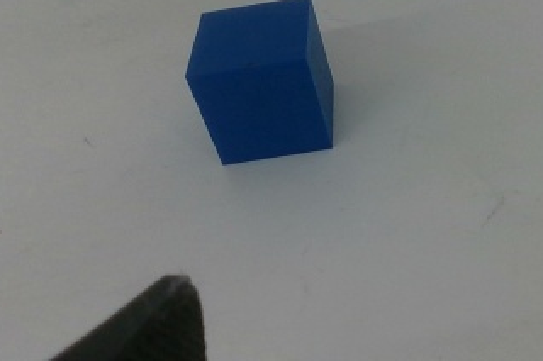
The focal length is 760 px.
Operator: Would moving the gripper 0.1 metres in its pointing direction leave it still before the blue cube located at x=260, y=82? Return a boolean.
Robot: true
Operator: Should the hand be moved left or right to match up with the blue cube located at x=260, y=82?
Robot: left
